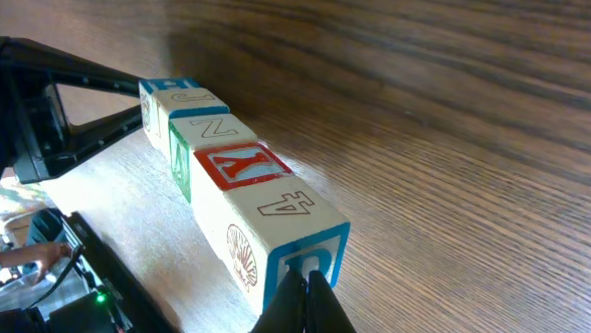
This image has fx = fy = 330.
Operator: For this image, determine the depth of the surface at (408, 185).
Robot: roughly 0.124 m
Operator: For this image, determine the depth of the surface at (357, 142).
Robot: roughly 0.135 m
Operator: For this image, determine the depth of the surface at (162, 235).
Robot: roughly 0.311 m
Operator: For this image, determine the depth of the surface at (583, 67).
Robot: roughly 0.082 m
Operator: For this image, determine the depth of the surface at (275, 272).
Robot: roughly 0.087 m
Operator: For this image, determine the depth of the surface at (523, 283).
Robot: roughly 0.106 m
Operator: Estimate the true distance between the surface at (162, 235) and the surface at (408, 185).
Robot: roughly 0.259 m
